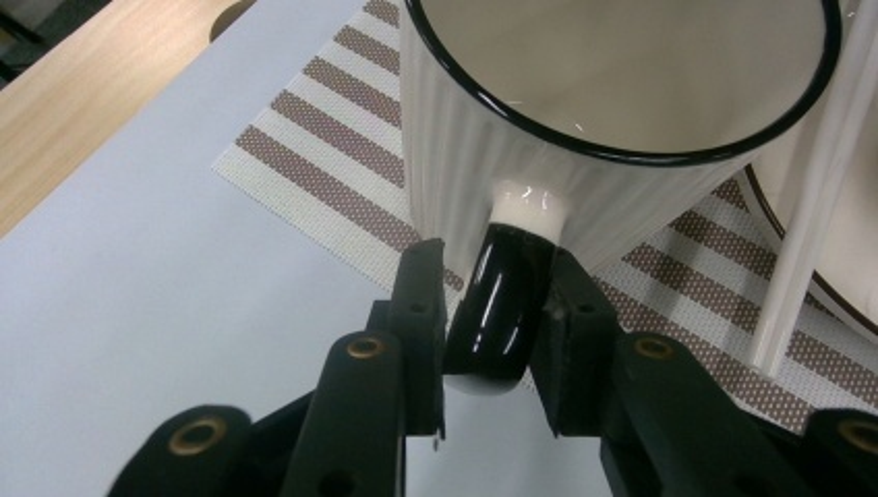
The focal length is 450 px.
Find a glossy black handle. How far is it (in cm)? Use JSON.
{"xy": [491, 336], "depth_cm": 6.8}
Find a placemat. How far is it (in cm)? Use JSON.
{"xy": [311, 160], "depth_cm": 19.2}
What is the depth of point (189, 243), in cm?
18.1
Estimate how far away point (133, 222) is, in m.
0.185
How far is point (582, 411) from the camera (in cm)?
7.7
